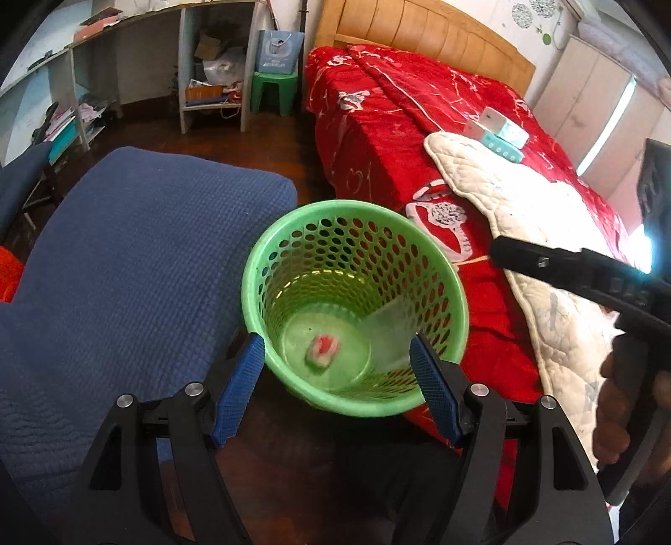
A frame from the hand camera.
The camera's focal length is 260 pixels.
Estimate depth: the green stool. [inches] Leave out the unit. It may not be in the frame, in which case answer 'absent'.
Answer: 46.8
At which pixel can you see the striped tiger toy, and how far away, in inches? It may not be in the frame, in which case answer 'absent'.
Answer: absent
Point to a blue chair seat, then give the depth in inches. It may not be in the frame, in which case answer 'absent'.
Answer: (126, 252), 9.3 inches
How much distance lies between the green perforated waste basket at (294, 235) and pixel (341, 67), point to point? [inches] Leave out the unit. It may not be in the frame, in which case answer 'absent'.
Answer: 38.2
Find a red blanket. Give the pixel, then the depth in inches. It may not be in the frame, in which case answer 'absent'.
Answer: (399, 126), 21.4 inches
